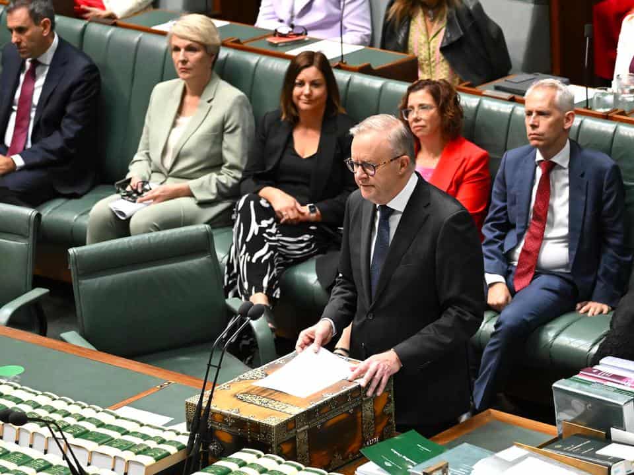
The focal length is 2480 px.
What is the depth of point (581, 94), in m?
10.398
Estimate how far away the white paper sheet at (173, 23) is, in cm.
1252.3
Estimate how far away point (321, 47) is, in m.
11.797
